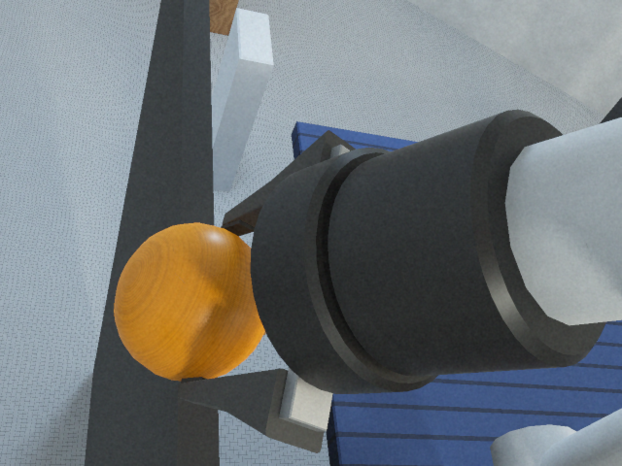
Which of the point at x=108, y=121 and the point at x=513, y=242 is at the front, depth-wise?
point at x=513, y=242
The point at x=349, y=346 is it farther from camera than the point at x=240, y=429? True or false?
False
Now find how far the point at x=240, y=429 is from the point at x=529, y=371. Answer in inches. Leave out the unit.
31.8
